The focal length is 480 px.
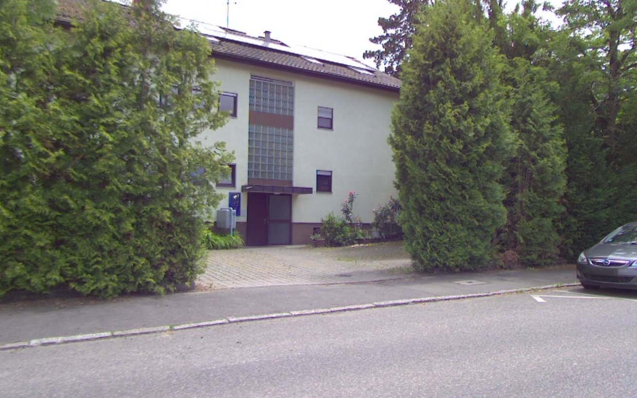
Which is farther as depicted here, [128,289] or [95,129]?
[128,289]

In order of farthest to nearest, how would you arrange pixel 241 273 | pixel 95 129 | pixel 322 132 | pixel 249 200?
pixel 322 132
pixel 249 200
pixel 241 273
pixel 95 129

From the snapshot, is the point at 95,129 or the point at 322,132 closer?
the point at 95,129

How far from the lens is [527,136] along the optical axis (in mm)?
13666

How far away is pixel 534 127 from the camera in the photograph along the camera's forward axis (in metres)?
13.5

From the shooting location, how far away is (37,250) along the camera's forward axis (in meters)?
7.66

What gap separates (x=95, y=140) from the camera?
317 inches

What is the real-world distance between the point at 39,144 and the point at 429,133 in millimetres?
8440

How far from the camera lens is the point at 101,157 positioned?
779 cm

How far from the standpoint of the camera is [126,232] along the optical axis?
27.3 feet

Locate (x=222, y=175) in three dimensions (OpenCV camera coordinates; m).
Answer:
(-1.91, -0.44, 9.54)

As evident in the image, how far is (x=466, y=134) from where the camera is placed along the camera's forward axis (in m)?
11.8

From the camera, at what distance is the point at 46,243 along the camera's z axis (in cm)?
785

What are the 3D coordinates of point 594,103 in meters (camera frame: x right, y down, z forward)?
(10.37, -3.46, 18.24)

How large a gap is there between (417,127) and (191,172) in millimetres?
6026

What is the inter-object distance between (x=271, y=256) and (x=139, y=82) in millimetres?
7535

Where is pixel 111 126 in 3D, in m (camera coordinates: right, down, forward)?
(-3.55, -1.20, 8.24)

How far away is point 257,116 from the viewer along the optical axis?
20.2 meters

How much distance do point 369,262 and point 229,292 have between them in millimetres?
6135

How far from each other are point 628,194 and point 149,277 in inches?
602

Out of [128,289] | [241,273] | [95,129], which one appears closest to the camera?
[95,129]

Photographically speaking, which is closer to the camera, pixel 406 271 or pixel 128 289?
pixel 128 289

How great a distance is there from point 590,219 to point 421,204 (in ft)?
19.7
